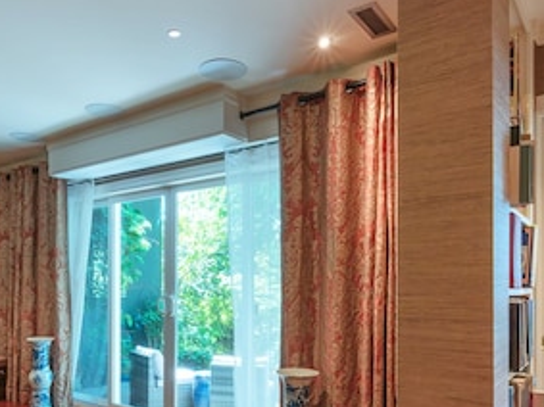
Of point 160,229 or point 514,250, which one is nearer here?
point 514,250

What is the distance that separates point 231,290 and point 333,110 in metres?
1.40

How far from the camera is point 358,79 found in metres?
3.20

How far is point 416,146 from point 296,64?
5.07 feet

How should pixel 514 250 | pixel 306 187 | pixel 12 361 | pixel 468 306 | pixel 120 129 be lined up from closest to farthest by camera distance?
pixel 468 306, pixel 514 250, pixel 306 187, pixel 120 129, pixel 12 361

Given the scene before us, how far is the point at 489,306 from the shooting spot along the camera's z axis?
1.67 m

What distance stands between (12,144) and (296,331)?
350 cm

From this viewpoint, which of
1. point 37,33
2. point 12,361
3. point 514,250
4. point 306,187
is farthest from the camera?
point 12,361

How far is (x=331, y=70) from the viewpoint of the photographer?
3.35 metres

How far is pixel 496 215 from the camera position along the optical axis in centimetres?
174

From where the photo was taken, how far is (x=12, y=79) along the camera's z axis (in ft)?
10.8

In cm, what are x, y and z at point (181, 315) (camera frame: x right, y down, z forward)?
(-79, 99, 410)

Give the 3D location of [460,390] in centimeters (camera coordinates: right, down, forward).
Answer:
(63, 65, 166)

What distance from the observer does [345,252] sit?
9.82 ft

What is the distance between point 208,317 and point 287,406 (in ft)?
4.32

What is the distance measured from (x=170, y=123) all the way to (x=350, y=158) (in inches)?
53.4

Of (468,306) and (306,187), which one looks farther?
(306,187)

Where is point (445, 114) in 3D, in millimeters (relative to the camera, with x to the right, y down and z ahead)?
(580, -279, 1865)

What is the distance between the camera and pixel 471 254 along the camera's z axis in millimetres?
1723

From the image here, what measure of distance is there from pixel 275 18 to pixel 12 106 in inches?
88.2

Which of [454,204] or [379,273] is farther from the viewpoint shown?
[379,273]

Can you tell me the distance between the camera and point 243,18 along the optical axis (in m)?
2.70

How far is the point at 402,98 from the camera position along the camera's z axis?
1972mm
